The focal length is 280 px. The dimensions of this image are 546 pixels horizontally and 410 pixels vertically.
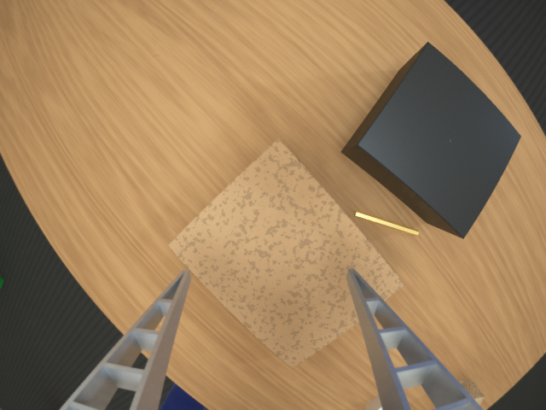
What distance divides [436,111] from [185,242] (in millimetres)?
217

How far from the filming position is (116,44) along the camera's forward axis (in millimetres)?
241

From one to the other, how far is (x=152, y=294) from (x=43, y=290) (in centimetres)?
170.0

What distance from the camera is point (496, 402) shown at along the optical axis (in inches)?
44.66

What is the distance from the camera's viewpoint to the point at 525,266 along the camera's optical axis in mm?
231

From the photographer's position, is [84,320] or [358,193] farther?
[84,320]

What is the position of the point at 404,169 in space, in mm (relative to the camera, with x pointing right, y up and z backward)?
(86, 23, -169)

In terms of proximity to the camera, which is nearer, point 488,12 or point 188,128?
point 188,128

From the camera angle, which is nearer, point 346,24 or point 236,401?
point 346,24

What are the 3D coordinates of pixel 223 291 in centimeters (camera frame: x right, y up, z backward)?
(-4.2, -7.4, -23.0)

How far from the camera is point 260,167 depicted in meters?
0.215

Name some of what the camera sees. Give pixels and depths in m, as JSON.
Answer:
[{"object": "box", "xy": [282, 256], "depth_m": 0.222}]

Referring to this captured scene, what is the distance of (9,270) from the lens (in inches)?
51.61

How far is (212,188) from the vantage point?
0.250 meters

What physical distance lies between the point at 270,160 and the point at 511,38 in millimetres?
1632

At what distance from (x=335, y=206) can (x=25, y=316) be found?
2277mm

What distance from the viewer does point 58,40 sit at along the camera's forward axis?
246 millimetres

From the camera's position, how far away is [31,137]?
0.864 ft
